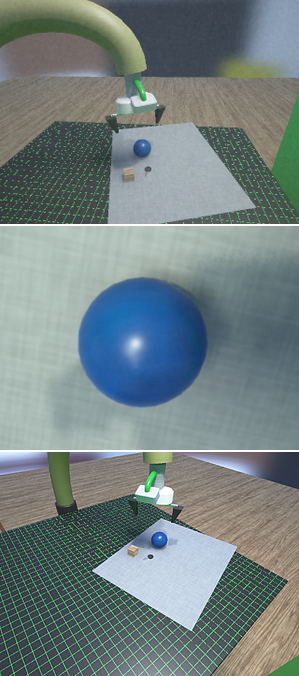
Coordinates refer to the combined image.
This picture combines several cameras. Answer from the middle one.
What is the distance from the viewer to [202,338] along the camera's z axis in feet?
0.576

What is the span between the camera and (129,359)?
6.41 inches

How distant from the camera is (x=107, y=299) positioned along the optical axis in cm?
17.2

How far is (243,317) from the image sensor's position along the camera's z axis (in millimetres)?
212

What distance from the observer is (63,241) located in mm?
203

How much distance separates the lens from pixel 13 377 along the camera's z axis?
9.25 inches

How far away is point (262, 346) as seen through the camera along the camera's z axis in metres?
0.218

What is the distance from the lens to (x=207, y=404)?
0.234m
